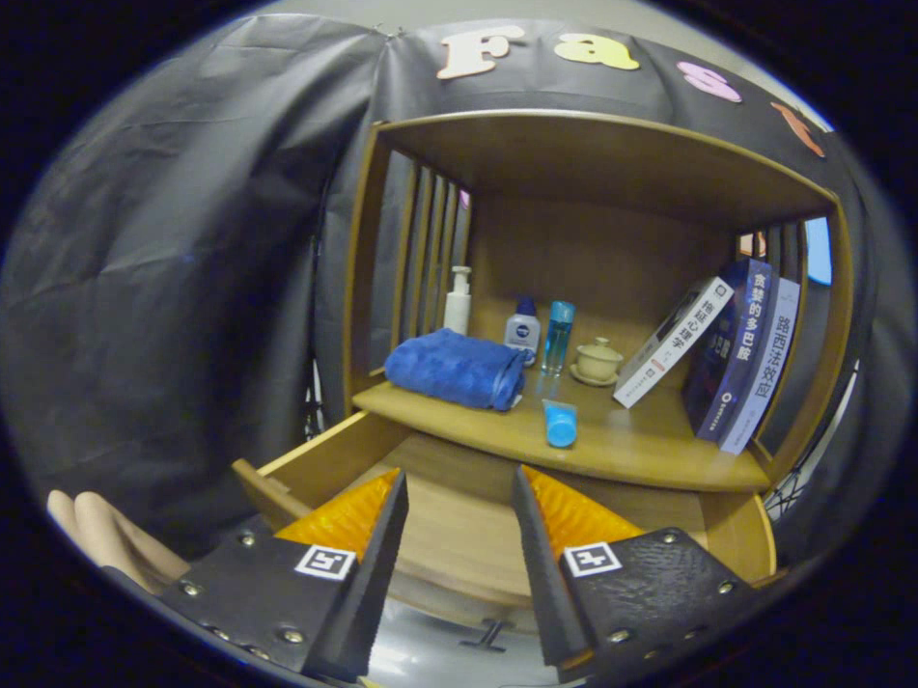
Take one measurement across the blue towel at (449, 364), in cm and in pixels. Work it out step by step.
True size ~ 17.4 cm
Opposite edges: (395, 349), (522, 386)
Size in pixels = sqrt((522 - 395)**2 + (386 - 349)**2) = 132 px
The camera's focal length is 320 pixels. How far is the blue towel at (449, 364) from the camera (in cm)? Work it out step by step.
Distance from the camera = focal length * true size / size in pixels = 320 * 17.4 / 132 = 42.2 cm
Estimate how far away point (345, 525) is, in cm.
9.0
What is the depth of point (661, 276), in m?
0.505
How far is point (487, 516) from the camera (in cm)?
36.1
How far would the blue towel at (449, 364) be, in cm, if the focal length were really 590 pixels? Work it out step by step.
Distance from the camera = focal length * true size / size in pixels = 590 * 17.4 / 132 = 77.8 cm
